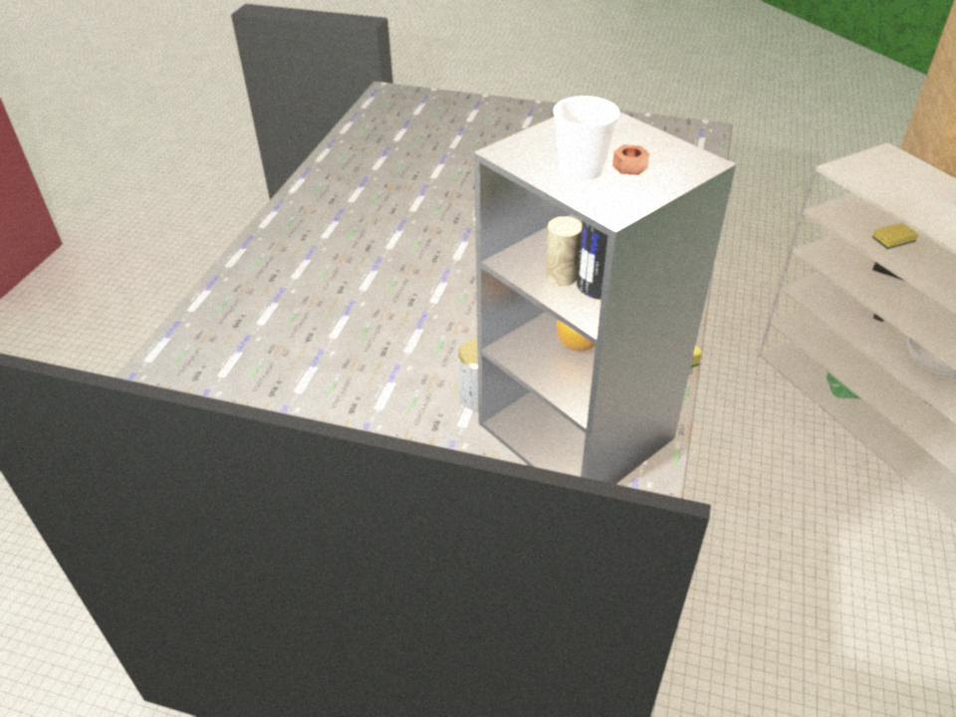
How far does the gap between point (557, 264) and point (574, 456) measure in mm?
374

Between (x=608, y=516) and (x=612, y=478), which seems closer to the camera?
(x=608, y=516)

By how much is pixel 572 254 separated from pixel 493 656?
0.610 meters

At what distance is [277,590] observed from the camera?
1.293 meters

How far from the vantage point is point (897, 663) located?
1.869m

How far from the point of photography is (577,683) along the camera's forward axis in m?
1.222

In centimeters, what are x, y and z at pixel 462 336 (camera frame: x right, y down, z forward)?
(-2.9, -4.3, 157.7)

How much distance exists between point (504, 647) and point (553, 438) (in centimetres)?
34.2

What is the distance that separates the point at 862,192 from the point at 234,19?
1.954 m

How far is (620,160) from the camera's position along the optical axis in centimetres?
100.9

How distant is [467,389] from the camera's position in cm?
139.9

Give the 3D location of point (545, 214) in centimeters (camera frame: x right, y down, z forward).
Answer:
(9.9, -21.1, 121.4)

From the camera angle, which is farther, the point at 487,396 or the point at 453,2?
the point at 453,2

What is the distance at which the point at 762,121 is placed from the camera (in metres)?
3.777

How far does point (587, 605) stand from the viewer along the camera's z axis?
1077 mm

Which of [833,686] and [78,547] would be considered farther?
[833,686]

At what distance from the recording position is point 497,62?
429.0 cm
